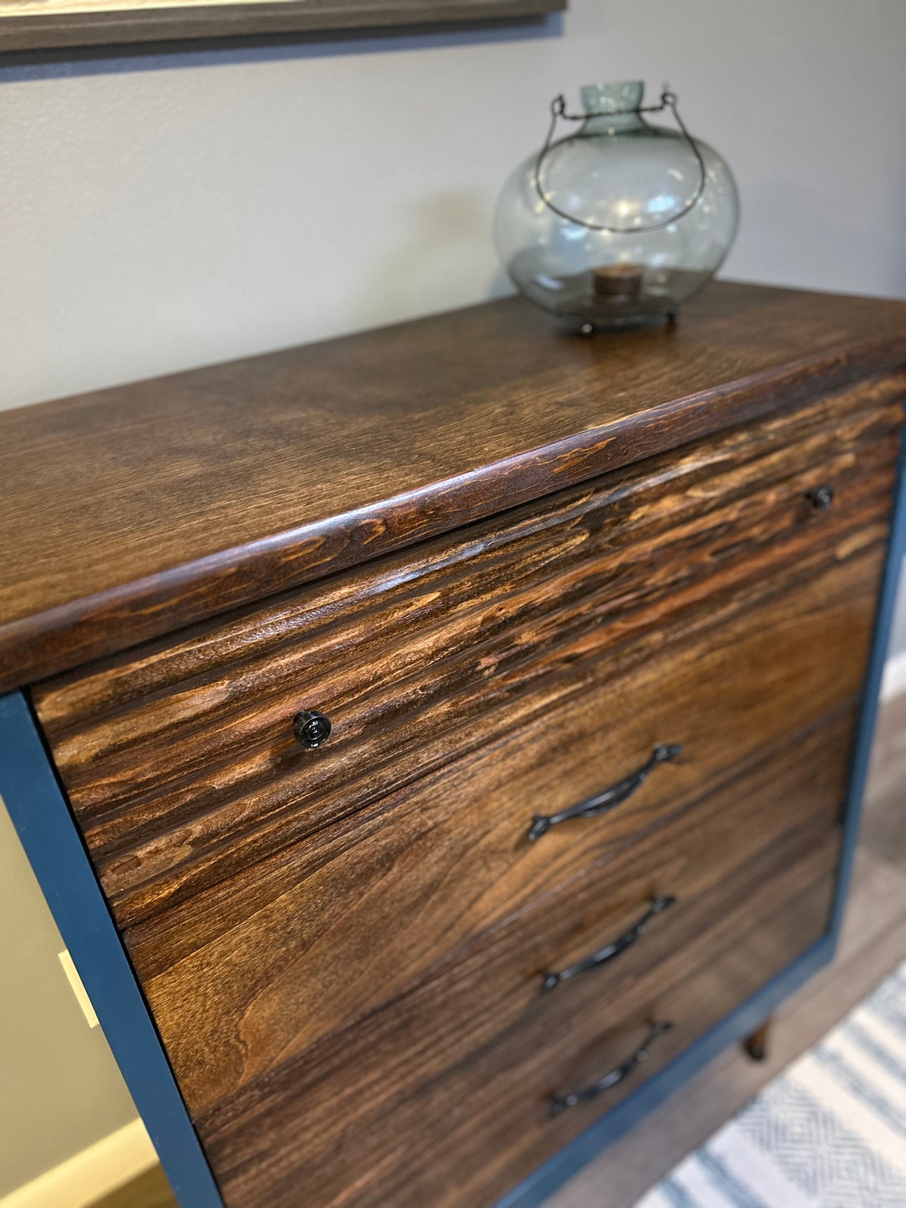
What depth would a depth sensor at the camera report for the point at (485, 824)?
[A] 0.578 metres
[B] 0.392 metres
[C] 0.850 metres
[C]
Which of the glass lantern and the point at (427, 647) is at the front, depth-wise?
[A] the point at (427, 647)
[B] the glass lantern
[A]
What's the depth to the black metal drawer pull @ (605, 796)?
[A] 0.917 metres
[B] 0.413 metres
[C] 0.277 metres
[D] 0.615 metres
[A]
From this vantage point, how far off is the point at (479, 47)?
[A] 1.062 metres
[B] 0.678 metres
[A]
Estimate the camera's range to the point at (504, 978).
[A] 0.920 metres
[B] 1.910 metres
[A]
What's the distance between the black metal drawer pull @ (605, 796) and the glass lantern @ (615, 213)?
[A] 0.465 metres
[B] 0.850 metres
[A]
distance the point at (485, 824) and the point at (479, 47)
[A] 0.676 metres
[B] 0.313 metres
[A]
